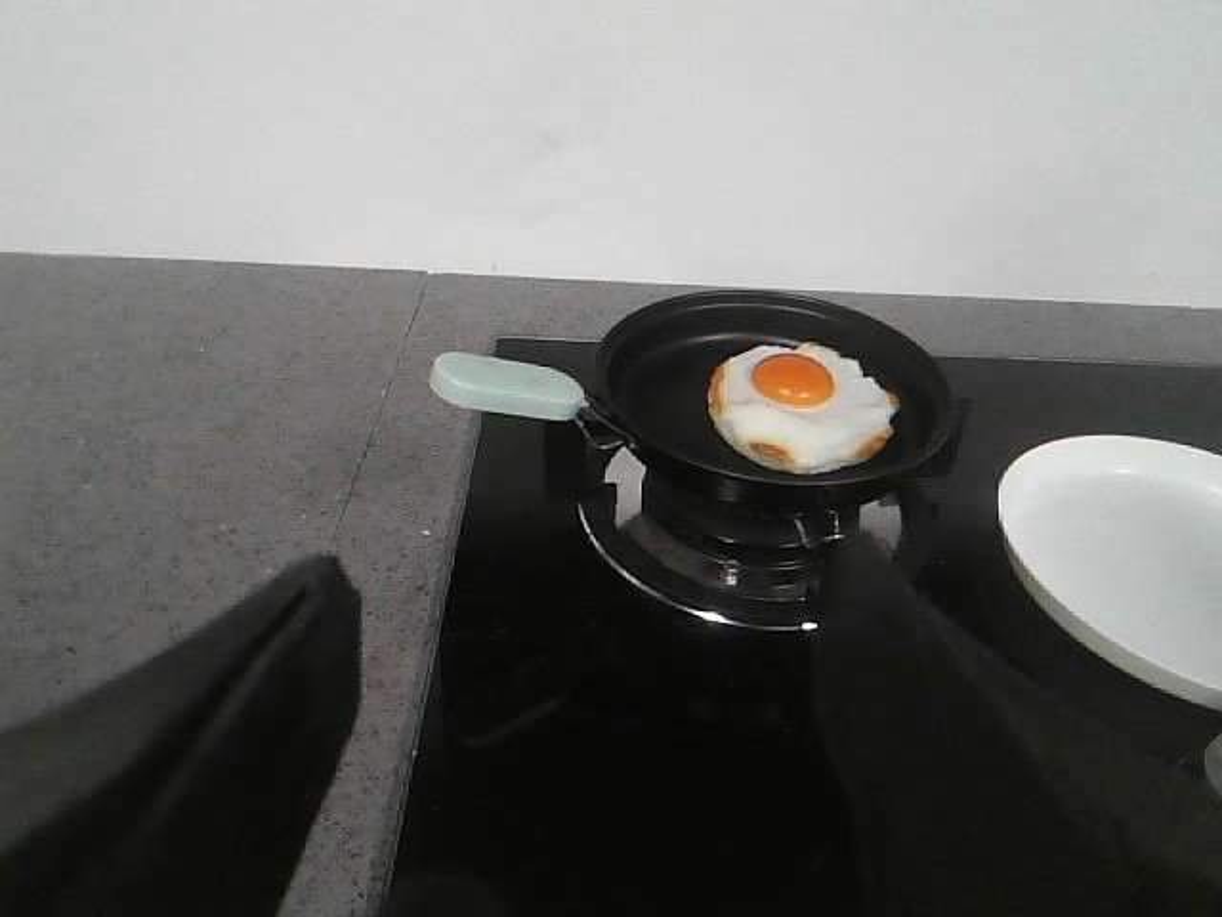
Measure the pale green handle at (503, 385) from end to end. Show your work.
Real span ≈ 6.4 cm
Endpoints: (430, 375), (585, 398)
Apparent span = √((585 − 430)² + (398 − 375)²) = 157 px
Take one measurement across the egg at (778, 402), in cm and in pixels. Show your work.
Real span ≈ 8.6 cm
Endpoints: (709, 386), (889, 428)
Apparent span = √((889 − 709)² + (428 − 386)²) = 185 px
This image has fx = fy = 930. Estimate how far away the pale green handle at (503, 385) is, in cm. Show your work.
Distance = focal length × real span / apparent span = 930 × 6.4 / 157 = 37.9 cm
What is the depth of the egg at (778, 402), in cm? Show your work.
Distance = focal length × real span / apparent span = 930 × 8.6 / 185 = 43.2 cm
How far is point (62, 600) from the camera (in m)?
0.418
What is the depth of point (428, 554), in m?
0.453
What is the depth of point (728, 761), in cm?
36.3
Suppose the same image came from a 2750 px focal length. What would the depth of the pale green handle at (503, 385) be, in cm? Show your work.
Distance = focal length × real span / apparent span = 2750 × 6.4 / 157 = 112.1 cm
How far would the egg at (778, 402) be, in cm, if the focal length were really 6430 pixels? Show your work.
Distance = focal length × real span / apparent span = 6430 × 8.6 / 185 = 298.9 cm
